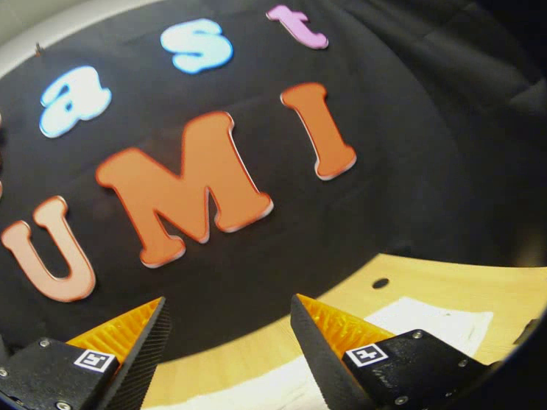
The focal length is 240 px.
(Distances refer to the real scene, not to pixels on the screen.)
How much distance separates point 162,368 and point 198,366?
0.517ft

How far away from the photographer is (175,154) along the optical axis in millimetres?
541

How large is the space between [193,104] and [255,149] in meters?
0.21

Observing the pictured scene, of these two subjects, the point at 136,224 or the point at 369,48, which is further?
the point at 369,48

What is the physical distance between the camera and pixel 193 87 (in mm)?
543

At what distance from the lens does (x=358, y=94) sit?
0.76 metres

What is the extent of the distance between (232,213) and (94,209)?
362mm

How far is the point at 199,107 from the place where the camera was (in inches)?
21.80

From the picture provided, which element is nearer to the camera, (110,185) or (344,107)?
(110,185)

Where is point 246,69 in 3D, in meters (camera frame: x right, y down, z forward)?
(-0.057, -0.456, 0.593)

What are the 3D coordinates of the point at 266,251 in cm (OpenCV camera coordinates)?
(-1.8, 14.9, 65.7)

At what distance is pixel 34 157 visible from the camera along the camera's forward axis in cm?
37.2

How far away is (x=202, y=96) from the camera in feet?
1.82

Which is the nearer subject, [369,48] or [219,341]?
[219,341]

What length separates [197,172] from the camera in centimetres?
56.3

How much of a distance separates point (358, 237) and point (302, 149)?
0.40 meters

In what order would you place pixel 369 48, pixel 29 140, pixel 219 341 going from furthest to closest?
1. pixel 369 48
2. pixel 219 341
3. pixel 29 140

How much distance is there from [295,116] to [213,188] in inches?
13.49

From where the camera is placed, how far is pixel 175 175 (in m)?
0.54

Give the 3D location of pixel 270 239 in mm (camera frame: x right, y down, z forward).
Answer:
(-6, 110, 658)

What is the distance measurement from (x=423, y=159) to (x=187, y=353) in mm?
1188

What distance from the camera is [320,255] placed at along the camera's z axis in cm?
73.4

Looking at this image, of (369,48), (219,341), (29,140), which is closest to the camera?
(29,140)
